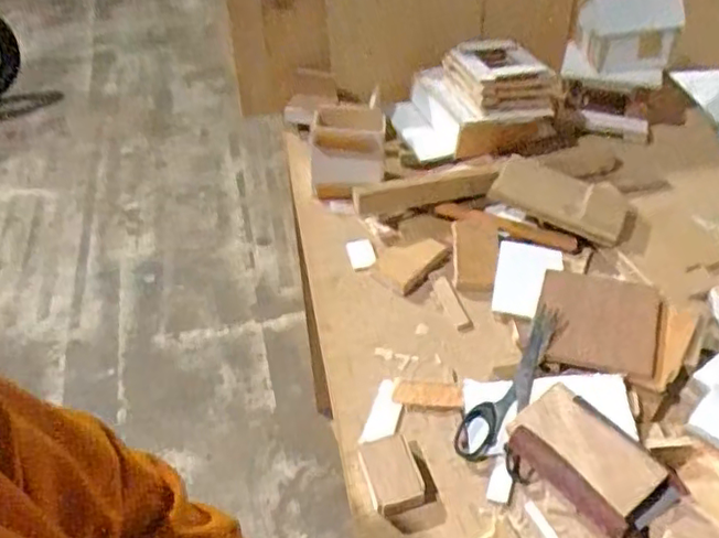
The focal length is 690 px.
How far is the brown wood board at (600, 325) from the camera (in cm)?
59.0
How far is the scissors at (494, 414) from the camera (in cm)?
56.3
